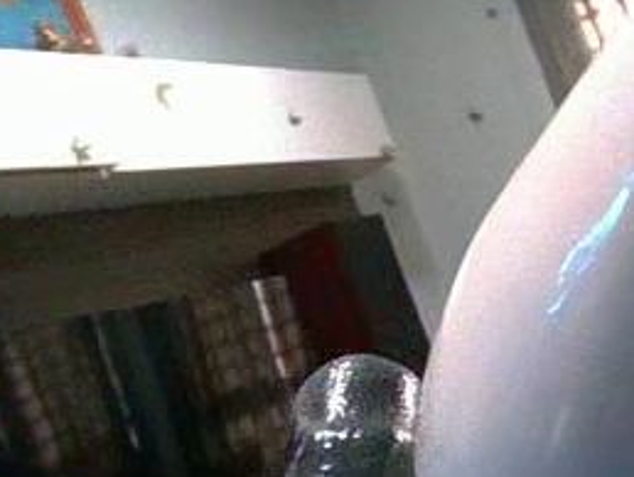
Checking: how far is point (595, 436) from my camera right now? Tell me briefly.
In camera coordinates, point (595, 436) has a depth of 6.1 centimeters.
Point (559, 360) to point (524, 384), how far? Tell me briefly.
The real-world distance between point (559, 360) and point (524, 384) is approximately 0.3 centimeters.
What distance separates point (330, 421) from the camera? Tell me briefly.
Point (330, 421) has a depth from the camera of 7.7 centimeters.
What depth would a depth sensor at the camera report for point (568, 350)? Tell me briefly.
Measured from the camera, point (568, 350) is 6.2 centimeters away.
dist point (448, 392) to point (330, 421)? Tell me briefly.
Point (330, 421) lies at a distance from point (448, 392) of about 1.2 centimeters.
